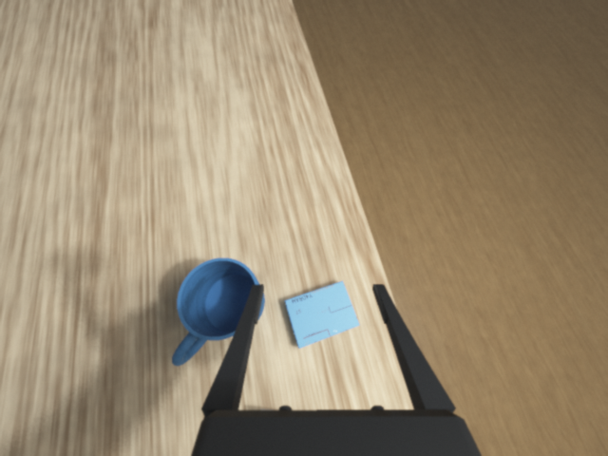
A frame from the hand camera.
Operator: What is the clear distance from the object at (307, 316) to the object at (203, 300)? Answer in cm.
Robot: Around 2.5 centimeters.
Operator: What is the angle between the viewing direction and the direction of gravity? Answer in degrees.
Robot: Around 21°.
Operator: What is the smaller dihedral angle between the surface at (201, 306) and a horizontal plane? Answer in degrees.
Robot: Around 88°.
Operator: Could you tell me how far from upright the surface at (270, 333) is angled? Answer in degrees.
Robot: Around 90°.
